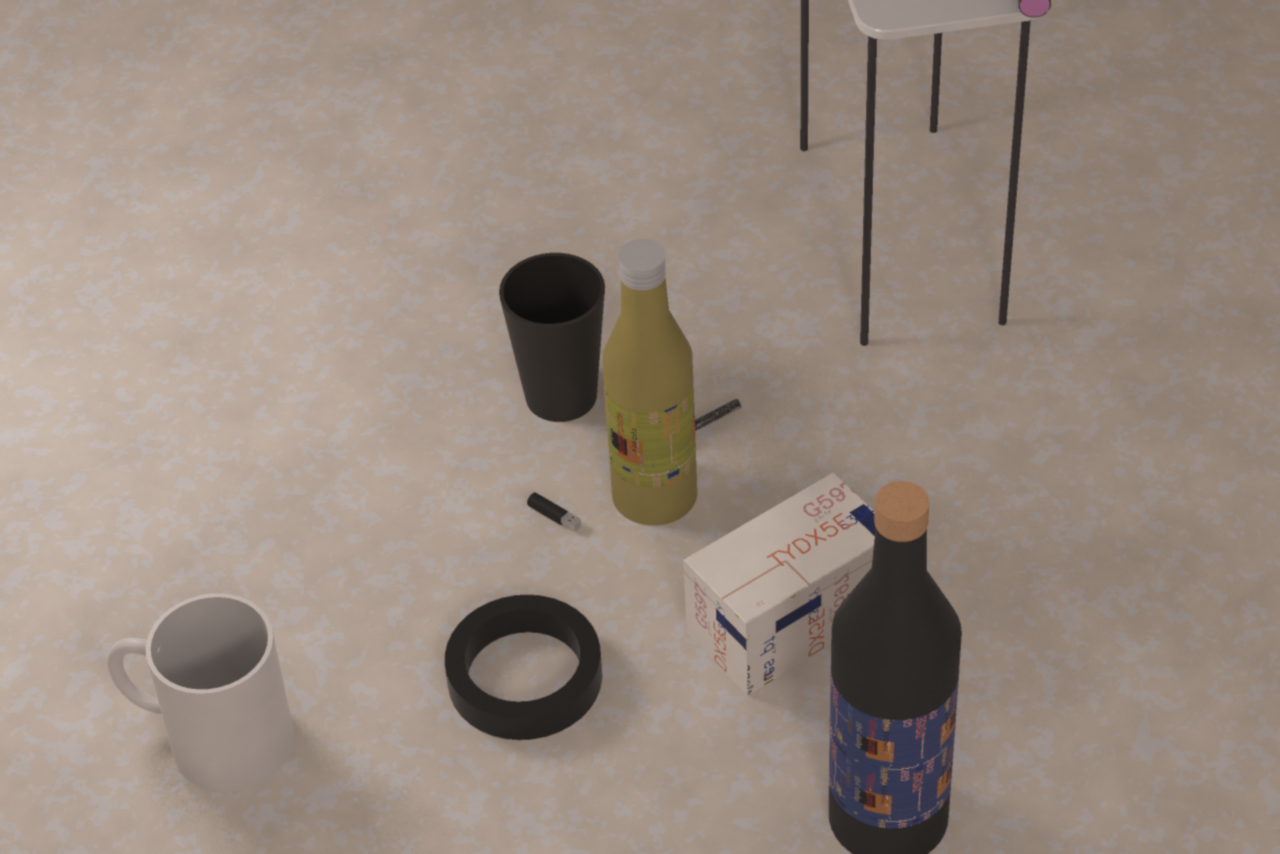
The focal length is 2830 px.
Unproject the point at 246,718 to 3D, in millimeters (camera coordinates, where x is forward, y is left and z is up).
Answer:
(1774, 247, -183)

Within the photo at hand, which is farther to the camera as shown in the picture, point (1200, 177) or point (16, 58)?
point (16, 58)

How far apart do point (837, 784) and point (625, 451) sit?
0.981 feet

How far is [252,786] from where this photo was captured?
5.979ft

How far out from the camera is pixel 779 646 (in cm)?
184.3

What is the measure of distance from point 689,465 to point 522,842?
30.0 centimetres

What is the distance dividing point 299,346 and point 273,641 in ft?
1.22

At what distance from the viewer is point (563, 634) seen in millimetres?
1886

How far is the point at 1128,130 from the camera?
7.277 ft

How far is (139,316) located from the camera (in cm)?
212.0

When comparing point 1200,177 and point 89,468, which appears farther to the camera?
point 1200,177

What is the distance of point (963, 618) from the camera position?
6.213 feet

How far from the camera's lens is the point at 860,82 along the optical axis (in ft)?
7.45

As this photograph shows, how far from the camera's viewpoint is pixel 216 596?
1.80 meters

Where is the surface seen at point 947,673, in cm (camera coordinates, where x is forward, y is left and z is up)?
(164.1, -17.8, -14.3)

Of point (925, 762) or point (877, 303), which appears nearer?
point (925, 762)

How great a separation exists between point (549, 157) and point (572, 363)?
29.7 cm
